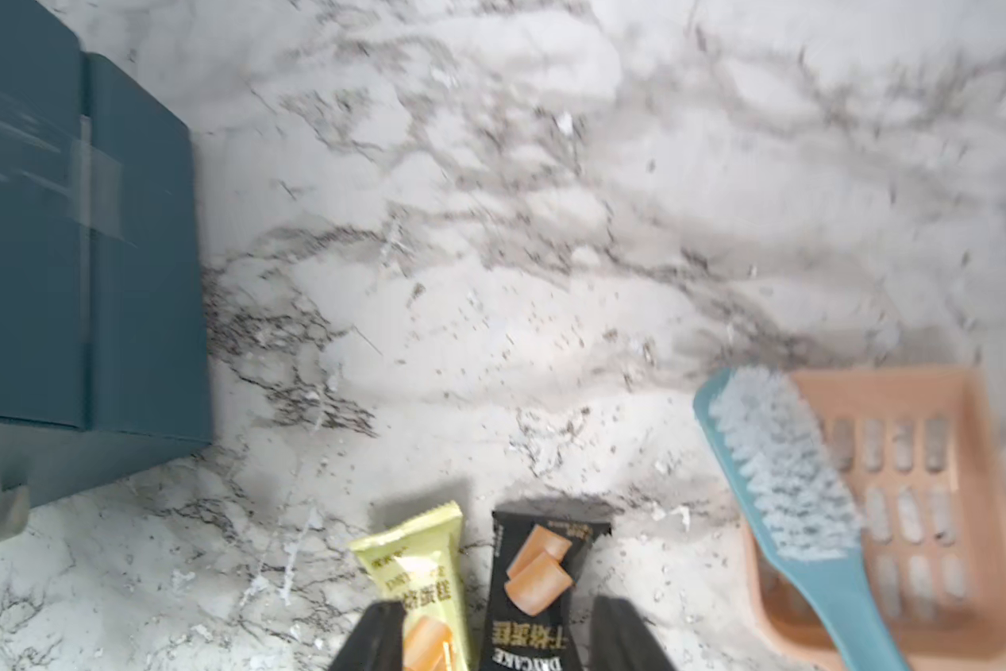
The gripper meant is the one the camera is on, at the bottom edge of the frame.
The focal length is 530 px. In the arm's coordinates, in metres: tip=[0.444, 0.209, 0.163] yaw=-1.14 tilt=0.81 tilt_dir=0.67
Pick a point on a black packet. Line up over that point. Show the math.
Black packet: pixel (534, 601)
Going straight down, the gripper lands at: (561, 576)
Offset right in the picture ~ -0.011 m
Offset up in the picture ~ -0.009 m
Picture right, in the arm's axes = (cos(yaw), sin(yaw)) = (cos(-1.14), sin(-1.14)) = (0.418, -0.909)
Picture up, in the arm's axes = (-sin(yaw), cos(yaw)) = (0.909, 0.418)
Move = offset right * picture right + offset up * picture up = -0.011 * (0.418, -0.909) + (-0.009) * (0.909, 0.418) = (-0.013, 0.006) m
Target = tip + move = (0.444, 0.209) + (-0.013, 0.006) = (0.431, 0.215) m
Distance to move = sqrt((-0.013)**2 + 0.006**2) = 0.014 m
Lined up to begin with (within 0.02 m)? 0.014 < 0.02, so yes
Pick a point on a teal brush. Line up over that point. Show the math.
Teal brush: pixel (780, 471)
Going straight down, the gripper lands at: (561, 576)
Offset right in the picture ~ 0.082 m
Offset up in the picture ~ 0.036 m
Picture right, in the arm's axes = (cos(yaw), sin(yaw)) = (cos(-1.14), sin(-1.14)) = (0.418, -0.909)
Picture up, in the arm's axes = (-sin(yaw), cos(yaw)) = (0.909, 0.418)
Move = offset right * picture right + offset up * picture up = 0.082 * (0.418, -0.909) + 0.036 * (0.909, 0.418) = (0.067, -0.059) m
Target = tip + move = (0.444, 0.209) + (0.067, -0.059) = (0.511, 0.150) m
Distance to move = sqrt(0.067**2 + (-0.059)**2) = 0.089 m
Lined up to begin with (within 0.02 m)? 0.089 >= 0.02, so no
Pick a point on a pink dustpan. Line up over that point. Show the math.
Pink dustpan: pixel (907, 504)
Going straight down, the gripper lands at: (561, 576)
Offset right in the picture ~ 0.135 m
Offset up in the picture ~ 0.027 m
Picture right, in the arm's axes = (cos(yaw), sin(yaw)) = (cos(-1.14), sin(-1.14)) = (0.418, -0.909)
Picture up, in the arm's axes = (-sin(yaw), cos(yaw)) = (0.909, 0.418)
Move = offset right * picture right + offset up * picture up = 0.135 * (0.418, -0.909) + 0.027 * (0.909, 0.418) = (0.081, -0.111) m
Target = tip + move = (0.444, 0.209) + (0.081, -0.111) = (0.525, 0.098) m
Distance to move = sqrt(0.081**2 + (-0.111)**2) = 0.137 m
Lined up to begin with (within 0.02 m)? 0.137 >= 0.02, so no
